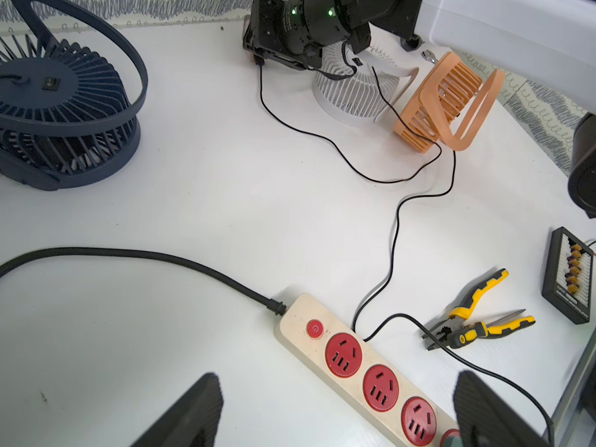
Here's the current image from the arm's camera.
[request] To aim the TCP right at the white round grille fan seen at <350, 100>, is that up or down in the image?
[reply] up
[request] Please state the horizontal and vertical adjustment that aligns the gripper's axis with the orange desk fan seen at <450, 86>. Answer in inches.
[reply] 6.0 in to the right, then 2.7 in up
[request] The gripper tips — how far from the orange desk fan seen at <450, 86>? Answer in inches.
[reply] approx. 15.9 in
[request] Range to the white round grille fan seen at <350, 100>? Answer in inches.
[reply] approx. 17.0 in
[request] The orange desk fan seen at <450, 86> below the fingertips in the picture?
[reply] no
